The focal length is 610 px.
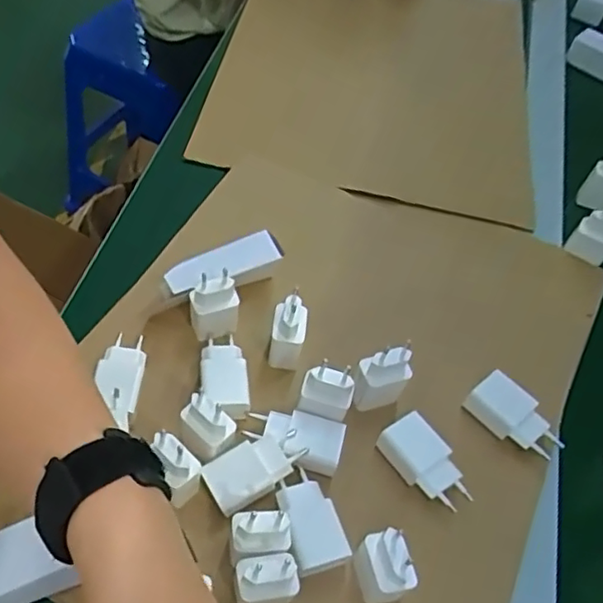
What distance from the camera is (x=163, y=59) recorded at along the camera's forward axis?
121.1cm

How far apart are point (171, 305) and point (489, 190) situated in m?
0.908

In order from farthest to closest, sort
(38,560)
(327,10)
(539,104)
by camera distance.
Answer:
1. (539,104)
2. (327,10)
3. (38,560)

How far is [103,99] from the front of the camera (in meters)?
1.294

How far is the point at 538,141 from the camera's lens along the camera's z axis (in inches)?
49.30

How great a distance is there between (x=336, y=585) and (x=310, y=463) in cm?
9.0

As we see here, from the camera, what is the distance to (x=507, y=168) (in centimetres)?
119.2

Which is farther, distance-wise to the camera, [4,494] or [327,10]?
[327,10]

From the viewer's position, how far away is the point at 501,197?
1.230 meters

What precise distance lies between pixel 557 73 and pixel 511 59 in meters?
0.147

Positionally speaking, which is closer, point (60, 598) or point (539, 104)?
point (60, 598)

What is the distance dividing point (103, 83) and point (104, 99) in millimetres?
36

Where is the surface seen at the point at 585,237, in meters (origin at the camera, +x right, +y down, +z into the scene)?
(0.285, -0.061, 0.666)

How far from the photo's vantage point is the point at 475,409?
530 mm

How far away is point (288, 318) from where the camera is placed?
19.43 inches

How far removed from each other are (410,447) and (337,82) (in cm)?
89.2

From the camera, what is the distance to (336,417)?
48.6cm

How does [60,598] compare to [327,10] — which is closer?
[60,598]

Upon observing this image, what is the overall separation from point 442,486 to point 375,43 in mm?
828

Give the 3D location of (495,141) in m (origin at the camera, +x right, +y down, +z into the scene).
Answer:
(0.340, -0.279, 1.170)

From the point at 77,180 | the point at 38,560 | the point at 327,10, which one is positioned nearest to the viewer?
the point at 38,560

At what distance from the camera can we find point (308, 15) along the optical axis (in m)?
1.086

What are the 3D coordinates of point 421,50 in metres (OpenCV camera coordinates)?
(0.186, -0.397, 1.050)
